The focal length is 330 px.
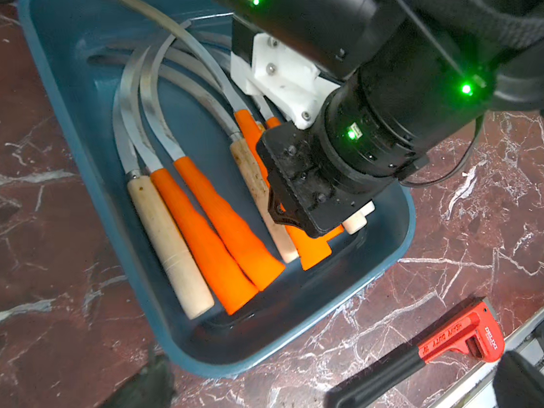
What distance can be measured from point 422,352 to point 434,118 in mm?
295

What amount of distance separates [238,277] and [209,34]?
0.873 feet

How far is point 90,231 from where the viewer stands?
327mm

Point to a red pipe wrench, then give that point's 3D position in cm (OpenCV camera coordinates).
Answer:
[424,349], at (16.7, 14.7, 34.0)

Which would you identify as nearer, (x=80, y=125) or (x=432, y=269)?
(x=80, y=125)

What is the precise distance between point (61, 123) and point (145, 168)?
8.2 centimetres

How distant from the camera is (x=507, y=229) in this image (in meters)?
0.418

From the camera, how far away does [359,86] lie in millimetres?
154

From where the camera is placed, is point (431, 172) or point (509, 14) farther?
point (431, 172)

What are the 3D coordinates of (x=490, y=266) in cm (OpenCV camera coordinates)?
(29.3, 7.9, 39.7)

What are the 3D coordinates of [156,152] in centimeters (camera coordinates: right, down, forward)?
(-11.0, -5.0, 35.4)

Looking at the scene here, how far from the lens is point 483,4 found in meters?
0.083

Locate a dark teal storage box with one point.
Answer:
[90, 126]

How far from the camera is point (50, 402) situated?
0.292 m

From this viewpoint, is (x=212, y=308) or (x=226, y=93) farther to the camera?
(x=226, y=93)

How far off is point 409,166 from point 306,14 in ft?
0.307

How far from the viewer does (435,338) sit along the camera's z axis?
0.345 meters

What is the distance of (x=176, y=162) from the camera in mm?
343

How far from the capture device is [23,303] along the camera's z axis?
0.305 metres
